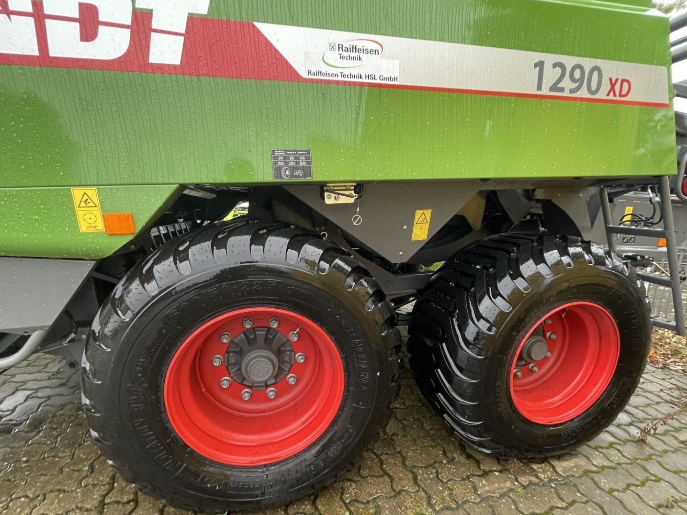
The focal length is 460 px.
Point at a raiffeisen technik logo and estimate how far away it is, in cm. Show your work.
Pixel: (352, 53)
Edges: (322, 58), (383, 47)
Size in pixels = √((383 − 322)² + (58 − 47)²) = 62 px
Physical size ≈ 19.1 cm
Distance from the camera = focal length × physical size ÷ size in pixels = 460 × 19.1 ÷ 62 = 141.7 cm
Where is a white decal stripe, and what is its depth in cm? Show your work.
Pixel: (463, 66)
Edges: (261, 32), (666, 87)
Size in pixels = √((666 − 261)² + (87 − 32)²) = 409 px
Physical size ≈ 133.9 cm
Distance from the camera = focal length × physical size ÷ size in pixels = 460 × 133.9 ÷ 409 = 150.6 cm
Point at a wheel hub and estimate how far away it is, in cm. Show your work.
Pixel: (253, 385)
Edges: (166, 411), (342, 361)
Size in pixels = √((342 − 166)² + (411 − 361)²) = 183 px
Physical size ≈ 72.1 cm
Distance from the camera = focal length × physical size ÷ size in pixels = 460 × 72.1 ÷ 183 = 181.2 cm
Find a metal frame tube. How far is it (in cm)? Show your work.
Pixel: (672, 253)
Edges: (663, 175), (681, 335)
Size in pixels = √((681 − 663)² + (335 − 175)²) = 161 px
Physical size ≈ 70.4 cm
Distance from the camera = focal length × physical size ÷ size in pixels = 460 × 70.4 ÷ 161 = 201.1 cm
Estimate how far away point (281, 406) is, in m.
1.925
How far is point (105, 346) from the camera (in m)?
1.497
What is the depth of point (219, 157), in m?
1.423
